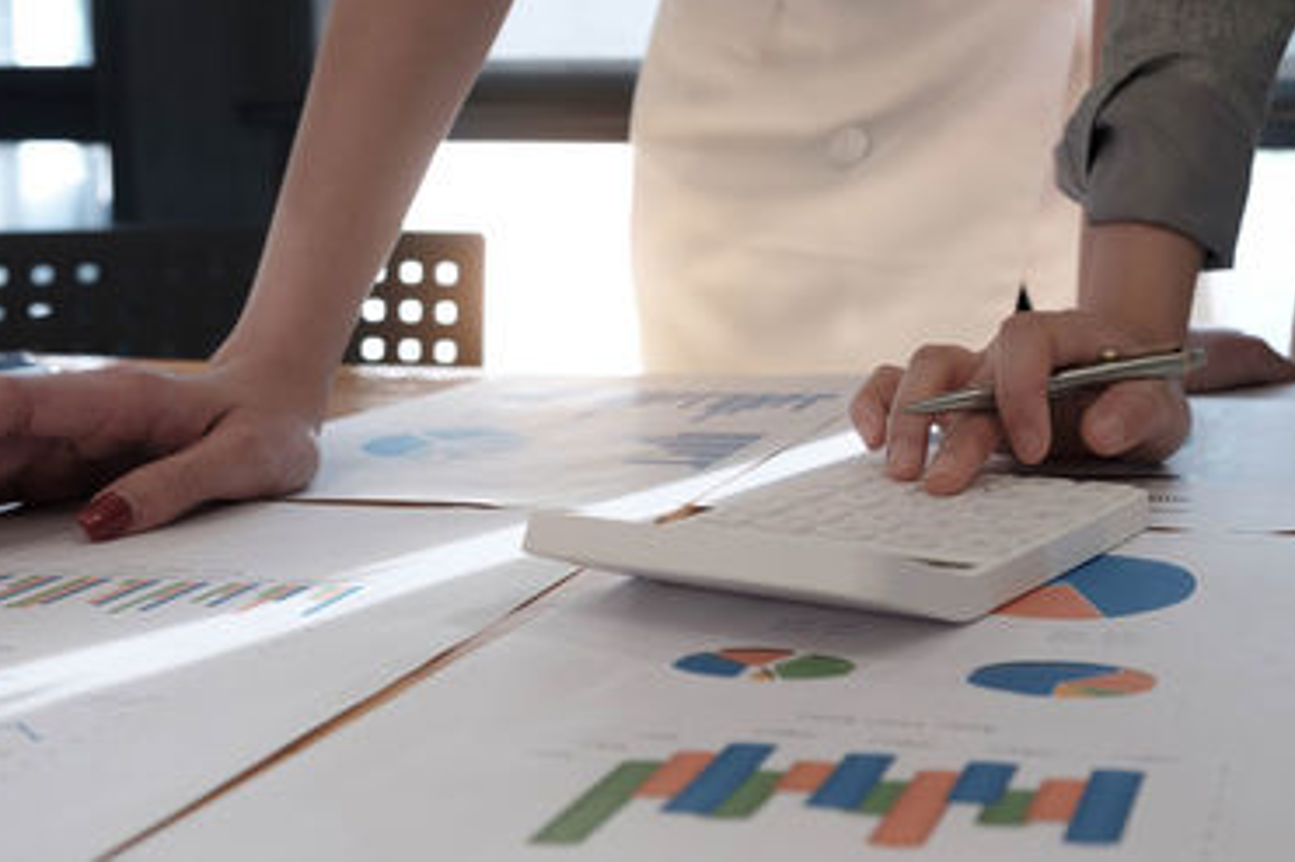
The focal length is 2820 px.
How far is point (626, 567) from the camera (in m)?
0.848
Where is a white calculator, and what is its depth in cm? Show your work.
Location: (867, 542)
Edge pixels: (532, 549), (1146, 521)
Apparent size = sqrt((1146 - 532)^2 + (549 - 521)^2) = 615 px
Actual size: about 18.8 cm
Depth = focal length * actual size / apparent size = 2820 * 18.8 / 615 = 86.2 cm
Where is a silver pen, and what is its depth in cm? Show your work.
Location: (1069, 382)
Edge pixels: (902, 410), (1202, 354)
Apparent size = sqrt((1202 - 902)^2 + (410 - 354)^2) = 305 px
Actual size: about 11.1 cm
Depth = focal length * actual size / apparent size = 2820 * 11.1 / 305 = 102.6 cm
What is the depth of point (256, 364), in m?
1.128
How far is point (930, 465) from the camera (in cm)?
97.5
